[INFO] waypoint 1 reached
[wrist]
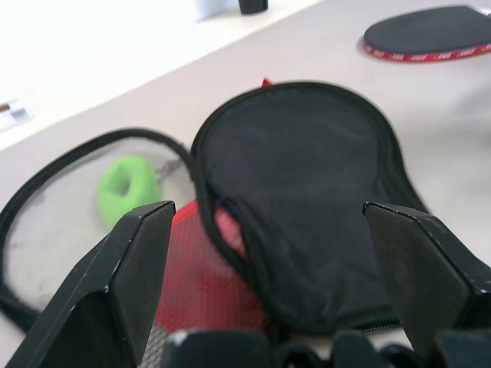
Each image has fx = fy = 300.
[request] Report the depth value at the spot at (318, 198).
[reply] That's 21.9 cm.
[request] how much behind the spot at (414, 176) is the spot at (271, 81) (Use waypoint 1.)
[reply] The spot at (271, 81) is farther by 16.1 cm.
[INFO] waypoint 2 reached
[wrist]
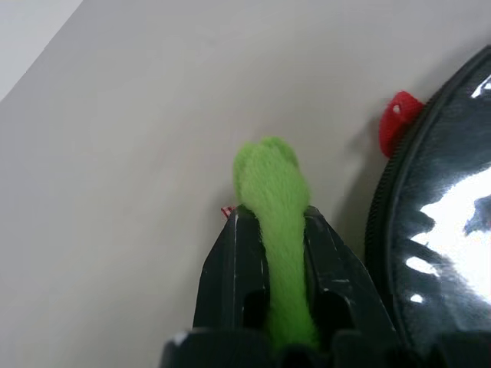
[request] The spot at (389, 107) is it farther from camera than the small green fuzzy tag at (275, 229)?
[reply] Yes.
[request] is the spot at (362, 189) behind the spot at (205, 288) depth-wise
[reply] Yes.
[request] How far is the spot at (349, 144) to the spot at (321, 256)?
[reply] Best guess: 7.8 cm.
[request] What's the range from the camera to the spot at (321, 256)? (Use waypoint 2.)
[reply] Maybe 6.8 cm.
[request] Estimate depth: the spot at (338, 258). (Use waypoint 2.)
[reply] Approximately 6.8 cm.
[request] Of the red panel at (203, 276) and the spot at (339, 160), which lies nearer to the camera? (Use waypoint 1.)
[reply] The red panel at (203, 276) is closer to the camera.
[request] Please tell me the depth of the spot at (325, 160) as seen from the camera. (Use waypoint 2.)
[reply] It's about 13.3 cm away.
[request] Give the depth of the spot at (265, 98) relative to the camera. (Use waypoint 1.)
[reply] Roughly 32.8 cm.
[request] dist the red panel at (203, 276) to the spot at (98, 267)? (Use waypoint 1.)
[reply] About 13.1 cm, straight-line.
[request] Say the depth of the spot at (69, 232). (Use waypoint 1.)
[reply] Approximately 25.5 cm.
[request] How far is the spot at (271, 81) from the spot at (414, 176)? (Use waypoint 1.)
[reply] approx 22.3 cm
